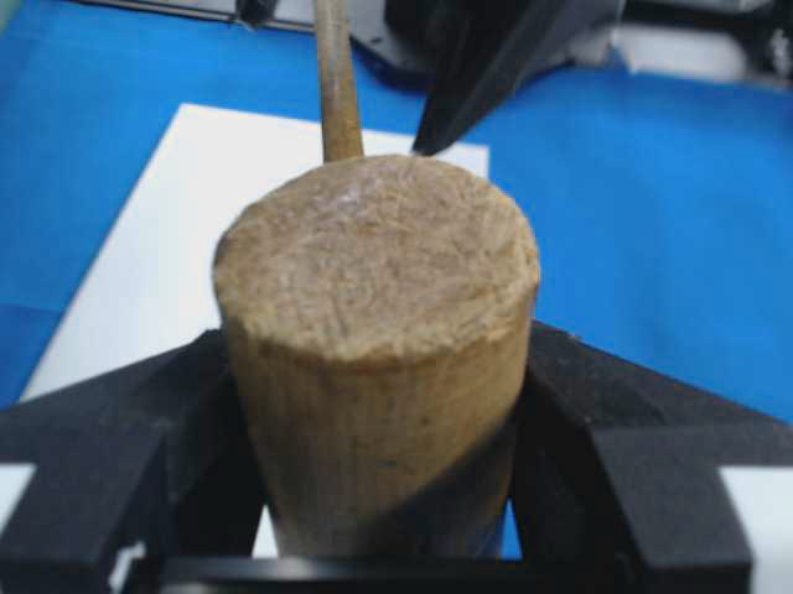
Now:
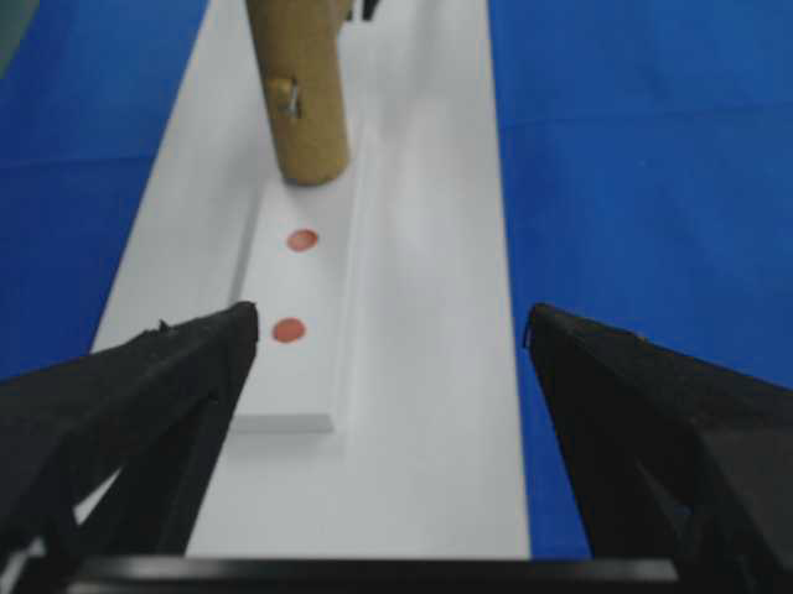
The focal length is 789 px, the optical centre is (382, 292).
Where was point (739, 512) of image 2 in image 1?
on the gripper
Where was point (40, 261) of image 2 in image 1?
out of view
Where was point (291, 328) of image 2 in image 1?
out of view
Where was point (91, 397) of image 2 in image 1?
on the gripper
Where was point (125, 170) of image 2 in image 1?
[21, 328]
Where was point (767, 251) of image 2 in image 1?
out of view
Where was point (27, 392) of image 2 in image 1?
on the gripper
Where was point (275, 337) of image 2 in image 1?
out of view
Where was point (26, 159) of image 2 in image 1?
out of view
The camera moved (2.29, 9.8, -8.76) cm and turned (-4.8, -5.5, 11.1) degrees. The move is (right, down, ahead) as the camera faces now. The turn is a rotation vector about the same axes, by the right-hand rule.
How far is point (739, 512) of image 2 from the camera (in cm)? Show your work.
In image 1: it moves with the camera, so can't triangulate
Estimated depth ≈ 8.7 cm
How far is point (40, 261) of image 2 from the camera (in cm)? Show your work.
In image 1: out of view, so can't triangulate
Estimated depth ≈ 47.9 cm
